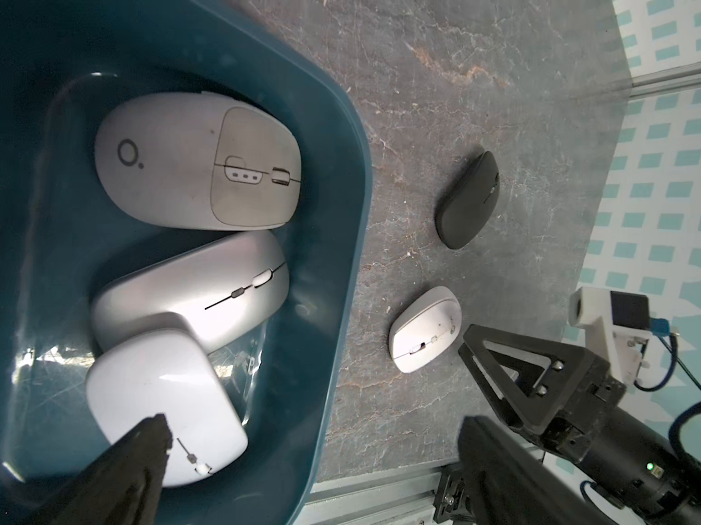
Which horizontal direction should the ringed mouse near (194, 160) be moved so that it is in the centre of the image, not off to one side? right
With the camera as the reference point, is the black mouse near (467, 201) farther or closer than the glossy mouse near (160, 392)? farther
In this photo, with respect to the silver mouse near (194, 292), does the storage box near (344, 264) appear left or right? right
Destination is the storage box near (344, 264). Moving the black mouse near (467, 201) there: closer to the camera or farther from the camera? closer
The glossy mouse near (160, 392) is the goal: which vertical direction on screen gets the black mouse near (467, 201) there? down
